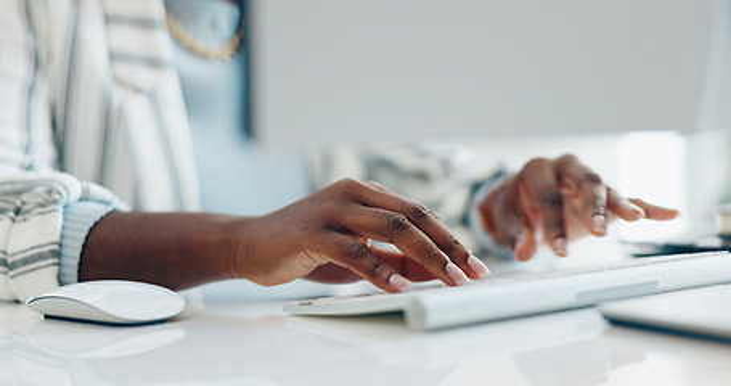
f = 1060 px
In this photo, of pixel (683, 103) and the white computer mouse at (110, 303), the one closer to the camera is pixel (683, 103).
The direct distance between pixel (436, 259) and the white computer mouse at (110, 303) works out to 21.6 cm.
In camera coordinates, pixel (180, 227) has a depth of 84.2 cm.
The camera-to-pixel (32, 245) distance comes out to 80.5 cm.
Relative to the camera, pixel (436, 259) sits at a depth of 71.2 cm.
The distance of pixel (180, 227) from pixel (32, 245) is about 11.3 cm.
